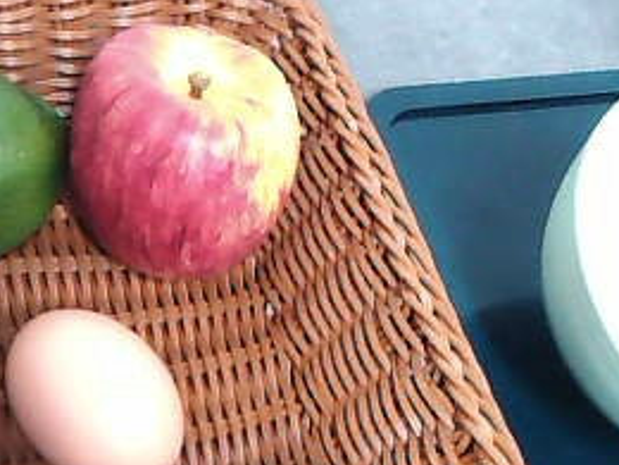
Input: is the red apple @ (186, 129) down or up from the egg in the photo? choose one
a. up
b. down
Output: a
Input: Is a finger opening of 20 cm wide enough for the red apple?
a. Yes
b. No
Output: a
Input: Would the red apple have to shift to the right or to the left to be centred horizontally in the shot?
a. right
b. left
Output: a
Input: Horizontal direction for moving the egg to the red apple? (left/right)
a. left
b. right
Output: b
